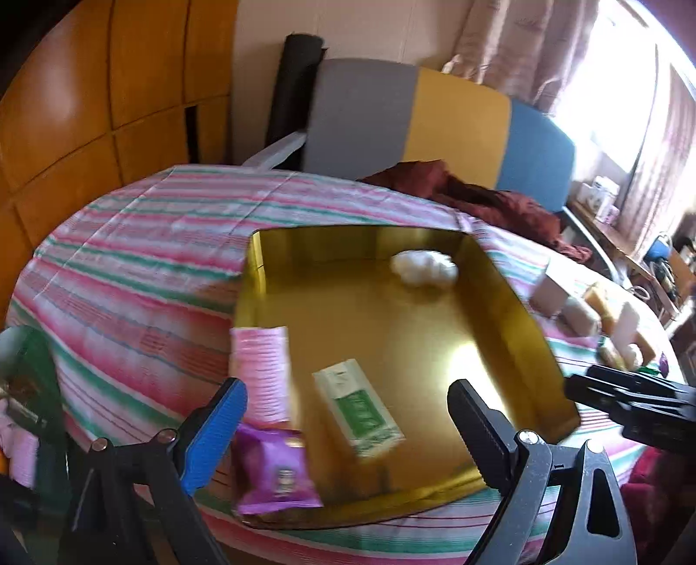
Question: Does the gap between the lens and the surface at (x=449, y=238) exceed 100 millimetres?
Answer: Yes

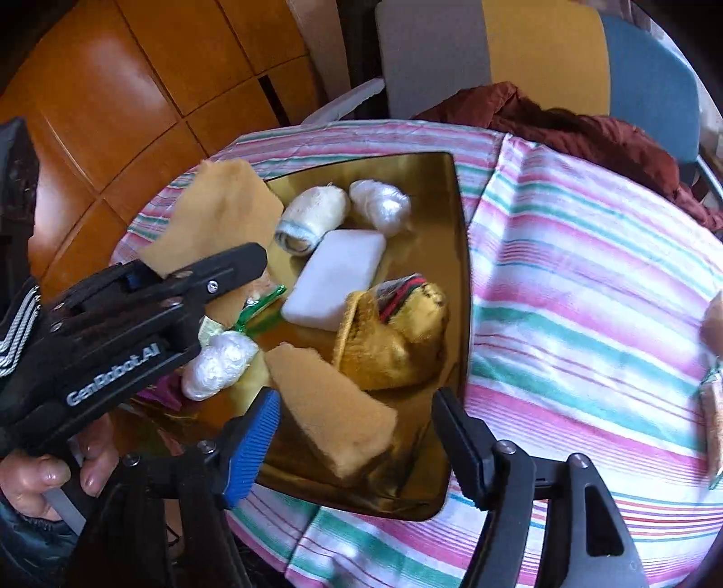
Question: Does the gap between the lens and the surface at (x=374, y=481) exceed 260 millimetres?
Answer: No

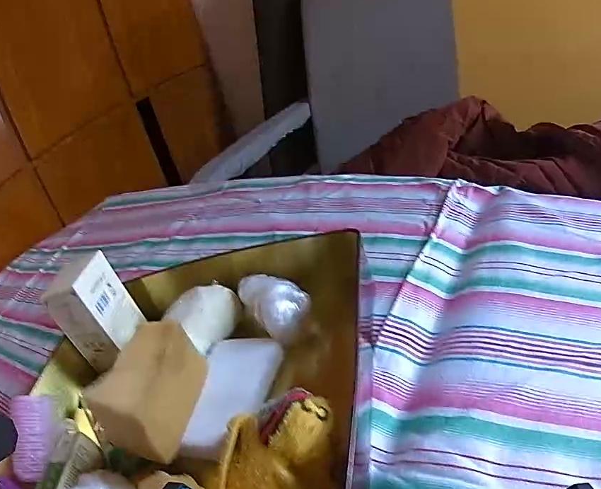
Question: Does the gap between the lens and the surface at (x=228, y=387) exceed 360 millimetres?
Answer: No

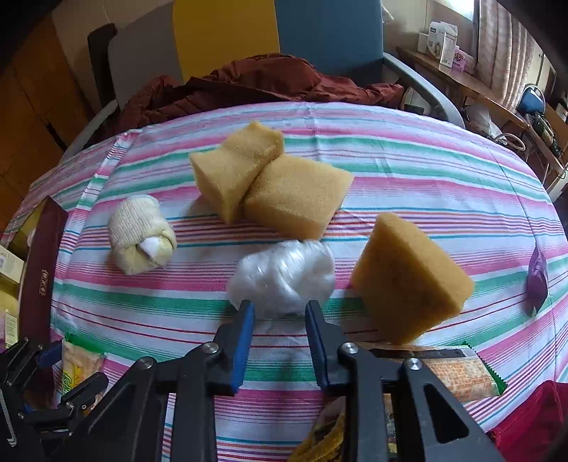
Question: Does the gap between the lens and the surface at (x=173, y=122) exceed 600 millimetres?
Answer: No

